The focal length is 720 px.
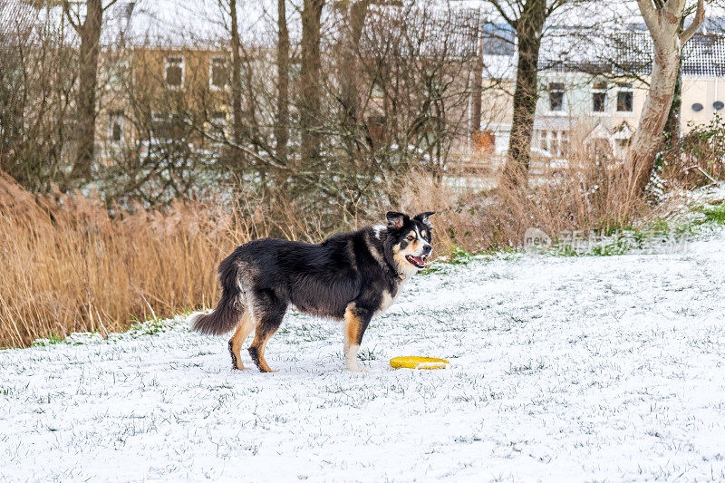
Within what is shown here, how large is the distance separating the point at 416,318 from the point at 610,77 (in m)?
12.2

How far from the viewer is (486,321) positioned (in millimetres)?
7762

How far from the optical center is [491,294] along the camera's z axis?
29.3ft

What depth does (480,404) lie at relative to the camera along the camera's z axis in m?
4.70

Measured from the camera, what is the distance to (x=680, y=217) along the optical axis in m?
12.1

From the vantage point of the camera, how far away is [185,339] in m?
7.76

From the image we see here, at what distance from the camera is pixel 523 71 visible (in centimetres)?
1600

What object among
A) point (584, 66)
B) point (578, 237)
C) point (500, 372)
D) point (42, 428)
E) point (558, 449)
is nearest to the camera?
point (558, 449)

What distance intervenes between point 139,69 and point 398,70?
616 centimetres

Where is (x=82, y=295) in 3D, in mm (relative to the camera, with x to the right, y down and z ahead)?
(-3655, 709, 9352)

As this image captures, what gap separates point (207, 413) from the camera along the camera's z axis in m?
4.68

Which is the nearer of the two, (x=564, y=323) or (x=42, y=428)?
(x=42, y=428)

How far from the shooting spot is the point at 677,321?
6.75m

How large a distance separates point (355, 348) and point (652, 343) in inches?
96.7

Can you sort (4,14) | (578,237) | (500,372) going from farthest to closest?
(4,14), (578,237), (500,372)

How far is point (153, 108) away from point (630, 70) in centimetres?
1152

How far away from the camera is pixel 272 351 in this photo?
7047 millimetres

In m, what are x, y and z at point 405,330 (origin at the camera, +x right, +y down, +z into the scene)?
(0.46, 0.96, 7.74)

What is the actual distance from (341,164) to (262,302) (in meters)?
9.52

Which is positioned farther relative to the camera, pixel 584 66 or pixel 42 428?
pixel 584 66

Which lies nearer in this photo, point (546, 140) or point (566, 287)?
point (566, 287)

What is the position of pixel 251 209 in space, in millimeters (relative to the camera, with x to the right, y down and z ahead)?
(-2247, -642, 14523)

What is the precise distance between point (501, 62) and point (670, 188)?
4.80 metres
